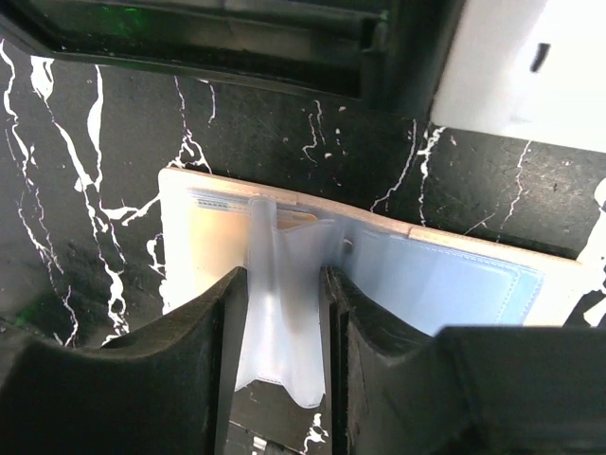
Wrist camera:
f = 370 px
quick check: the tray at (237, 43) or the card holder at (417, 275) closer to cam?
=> the tray
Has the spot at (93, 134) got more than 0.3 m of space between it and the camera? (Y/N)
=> N
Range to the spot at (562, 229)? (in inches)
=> ~4.6 in
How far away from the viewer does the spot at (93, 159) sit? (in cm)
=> ~16.6 cm
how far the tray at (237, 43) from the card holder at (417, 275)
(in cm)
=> ~9.9 cm
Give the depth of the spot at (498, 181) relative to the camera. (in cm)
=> ~11.7 cm
